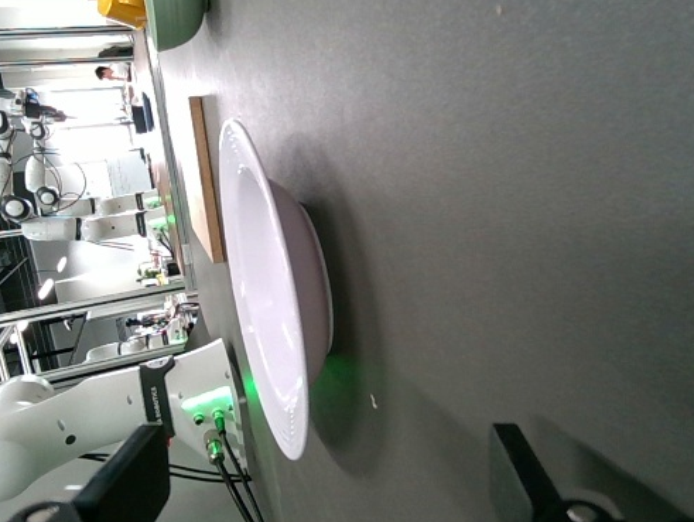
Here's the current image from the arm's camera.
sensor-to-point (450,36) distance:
16.1 centimeters
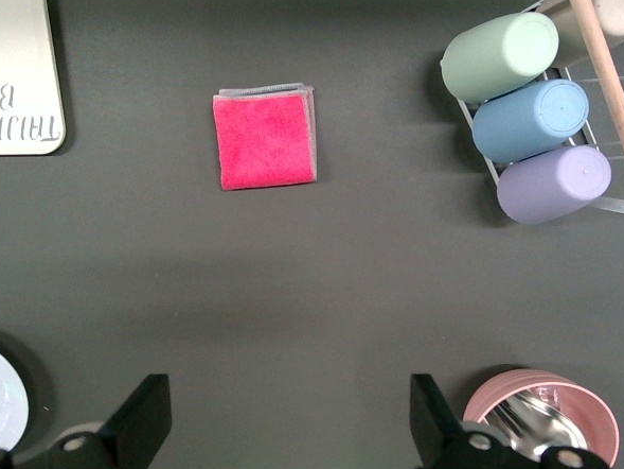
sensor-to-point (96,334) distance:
58.4 centimeters
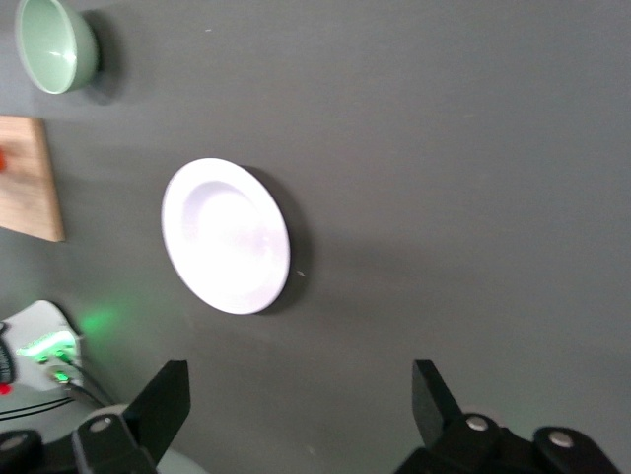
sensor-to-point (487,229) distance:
39.2 centimeters
